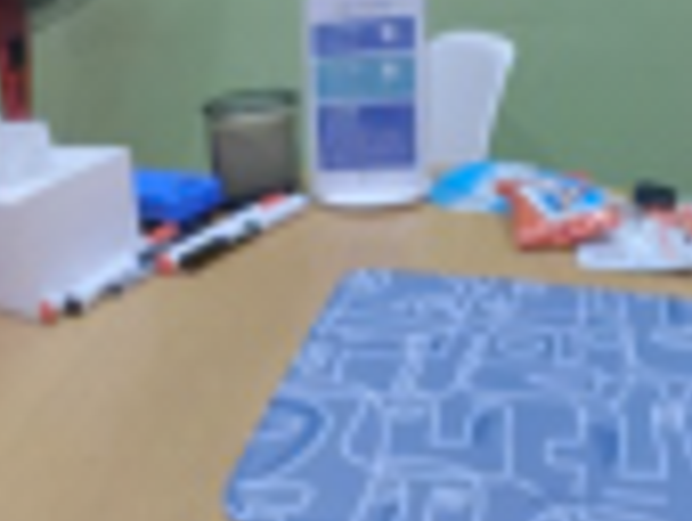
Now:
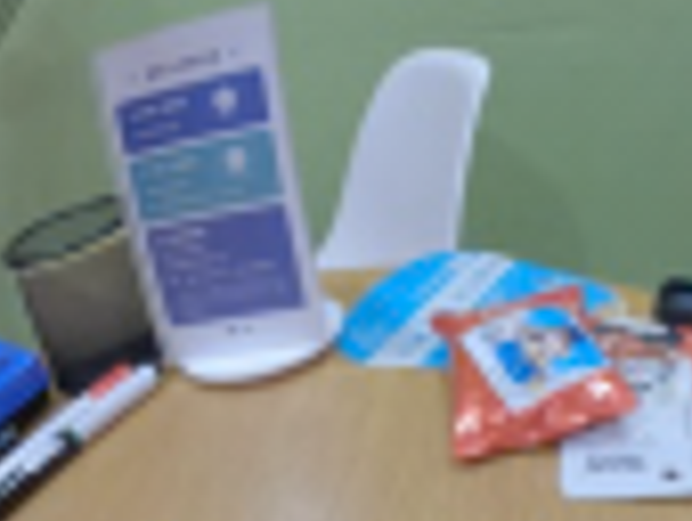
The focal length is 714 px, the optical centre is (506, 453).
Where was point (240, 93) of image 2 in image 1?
[397, 29]
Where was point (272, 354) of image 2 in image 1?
[388, 195]
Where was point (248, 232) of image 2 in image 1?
[387, 116]
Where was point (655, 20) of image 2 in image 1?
[642, 25]
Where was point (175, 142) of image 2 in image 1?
[351, 53]
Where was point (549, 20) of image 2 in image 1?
[556, 18]
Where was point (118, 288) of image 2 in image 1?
[277, 148]
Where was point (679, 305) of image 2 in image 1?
[649, 198]
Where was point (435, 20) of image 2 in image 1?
[463, 10]
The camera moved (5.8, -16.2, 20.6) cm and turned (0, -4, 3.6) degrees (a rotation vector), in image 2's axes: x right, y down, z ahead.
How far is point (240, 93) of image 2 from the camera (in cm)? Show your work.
Same point in image 1: (397, 29)
Lens distortion: too large to triangulate
Estimated depth ≈ 30.5 cm
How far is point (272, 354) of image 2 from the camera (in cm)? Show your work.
Same point in image 1: (388, 195)
Lens distortion: too large to triangulate
Estimated depth ≈ 38.3 cm
